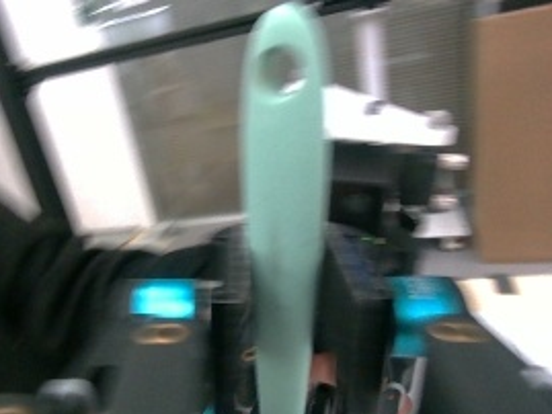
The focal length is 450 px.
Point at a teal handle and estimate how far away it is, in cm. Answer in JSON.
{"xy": [286, 148], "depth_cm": 8.9}
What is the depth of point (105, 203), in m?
2.899
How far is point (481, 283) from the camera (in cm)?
49.4
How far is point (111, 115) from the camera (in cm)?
262.4
